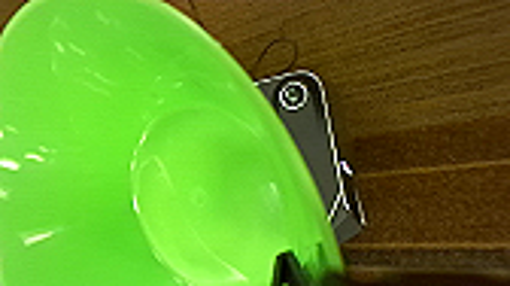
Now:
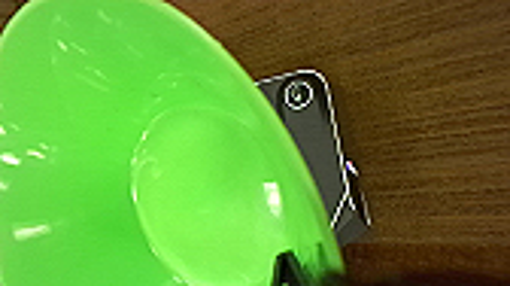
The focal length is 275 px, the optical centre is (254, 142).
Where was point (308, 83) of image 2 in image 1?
[301, 83]
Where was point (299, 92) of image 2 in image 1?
[293, 92]
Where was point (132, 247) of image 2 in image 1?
[125, 250]
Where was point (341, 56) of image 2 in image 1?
[338, 58]
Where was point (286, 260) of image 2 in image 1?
on the gripper
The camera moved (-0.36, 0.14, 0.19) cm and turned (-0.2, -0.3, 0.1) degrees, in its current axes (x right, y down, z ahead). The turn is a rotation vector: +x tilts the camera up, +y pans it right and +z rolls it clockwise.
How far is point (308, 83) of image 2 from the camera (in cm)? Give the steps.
In image 1: (301, 83)
Lens distortion: small
With the camera's turn undone = (301, 83) rotated by (0.2, 0.3, -0.1) degrees = (302, 82)
Shift in x = 302 − 308 = -6 px, too small to triangulate
Depth ≈ 60.5 cm
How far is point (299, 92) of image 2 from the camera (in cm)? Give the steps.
In image 1: (293, 92)
Lens distortion: small
With the camera's turn undone = (293, 92) rotated by (0.2, 0.3, -0.1) degrees = (294, 91)
Shift in x = 294 − 299 = -5 px, too small to triangulate
Depth ≈ 60.8 cm
